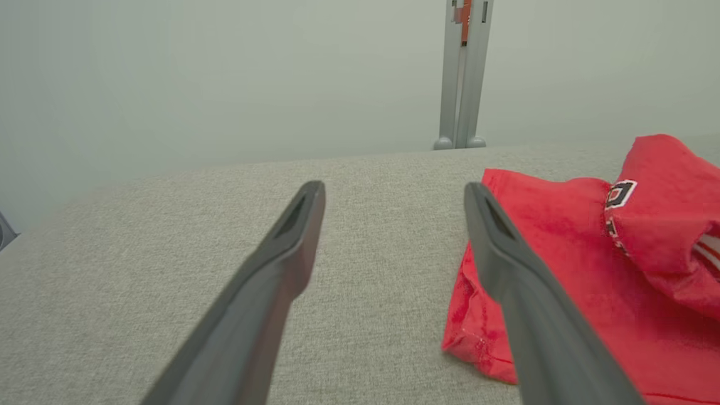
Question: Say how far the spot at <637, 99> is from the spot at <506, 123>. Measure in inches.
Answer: 11.1 in.

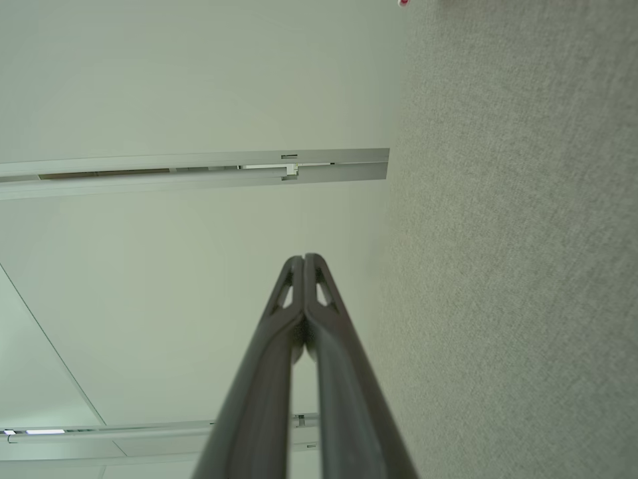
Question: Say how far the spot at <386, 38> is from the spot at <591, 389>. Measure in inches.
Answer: 24.8 in.

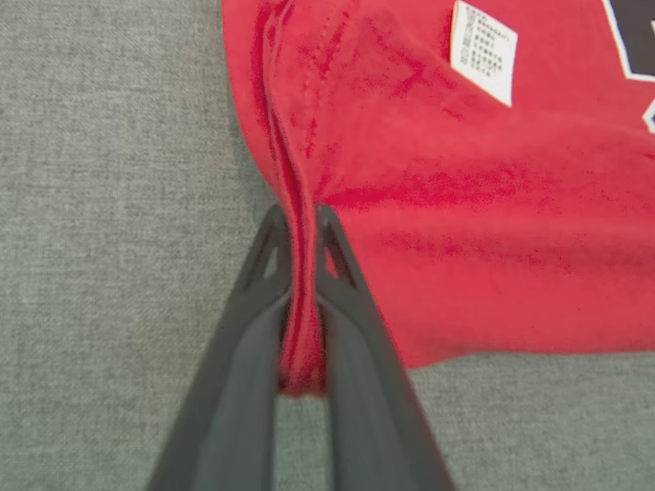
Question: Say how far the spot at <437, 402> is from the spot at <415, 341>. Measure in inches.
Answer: 0.7 in.

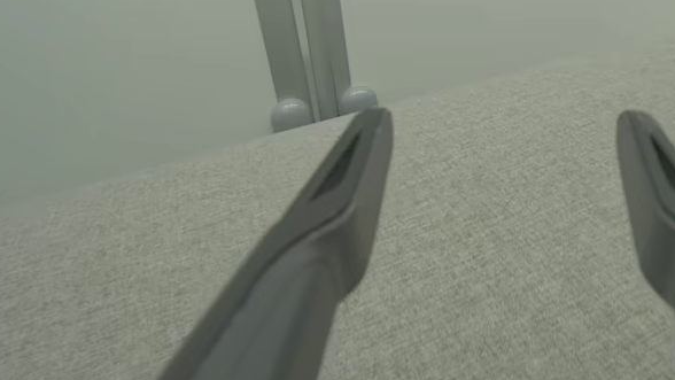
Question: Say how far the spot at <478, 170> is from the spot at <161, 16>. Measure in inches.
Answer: 15.5 in.

